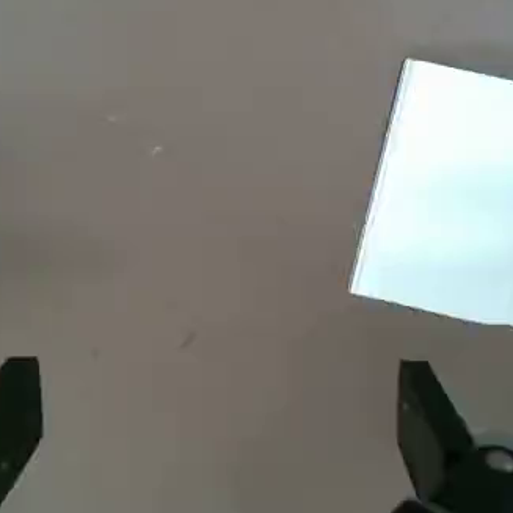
- What's the depth of the page at (457,196) in this frame?
Options: 1.10 m | 0.53 m
- 0.53 m
- is the page at (457,196) more right than the gripper fingers
Options: Yes | No
- Yes
